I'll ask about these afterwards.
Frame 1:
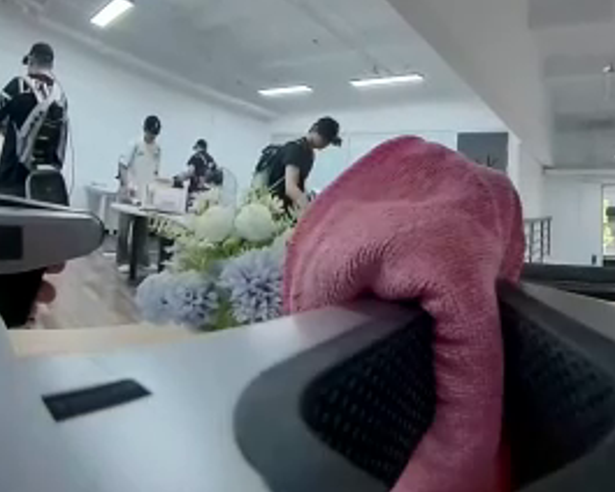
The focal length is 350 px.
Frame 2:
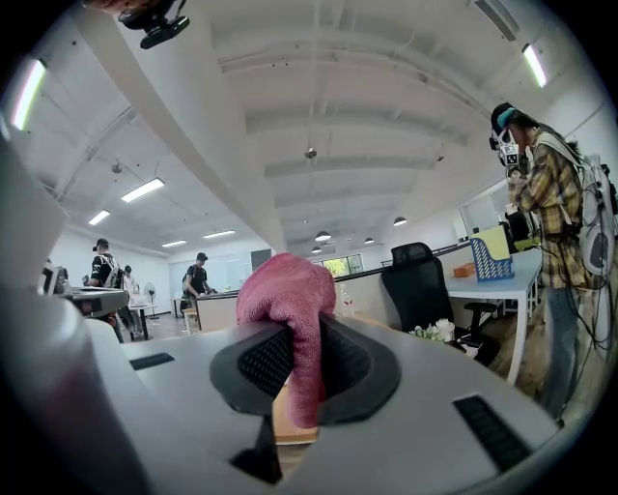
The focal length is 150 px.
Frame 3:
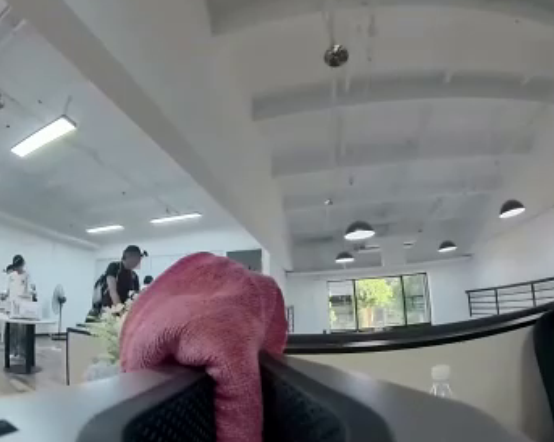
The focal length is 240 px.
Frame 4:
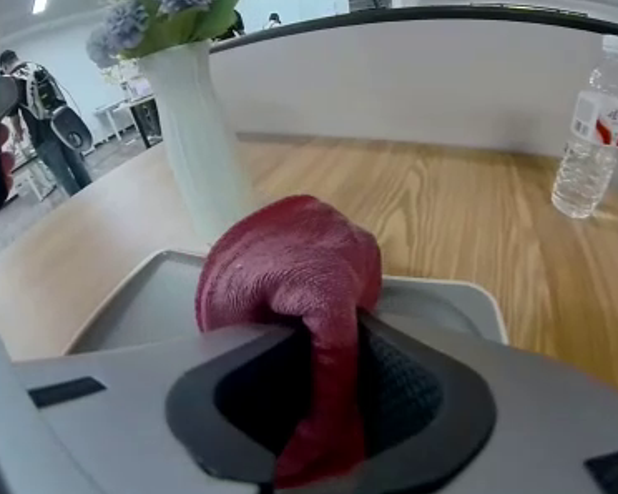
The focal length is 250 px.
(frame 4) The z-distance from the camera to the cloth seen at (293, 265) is 0.10 meters.
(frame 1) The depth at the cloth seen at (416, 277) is 0.09 meters.
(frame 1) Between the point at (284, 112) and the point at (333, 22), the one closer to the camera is the point at (333, 22).
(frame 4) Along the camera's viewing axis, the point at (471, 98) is 0.33 meters out.
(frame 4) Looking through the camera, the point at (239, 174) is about 0.29 meters away.
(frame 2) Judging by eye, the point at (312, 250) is 7.25 meters from the camera.
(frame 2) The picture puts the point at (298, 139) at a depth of 2.63 meters.
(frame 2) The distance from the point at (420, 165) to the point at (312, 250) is 5.70 meters.
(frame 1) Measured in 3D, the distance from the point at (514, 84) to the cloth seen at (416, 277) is 3.81 meters.
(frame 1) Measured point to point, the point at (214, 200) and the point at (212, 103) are 6.79 meters apart.
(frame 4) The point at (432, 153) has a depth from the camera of 0.40 meters.
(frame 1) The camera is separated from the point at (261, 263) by 0.30 meters.
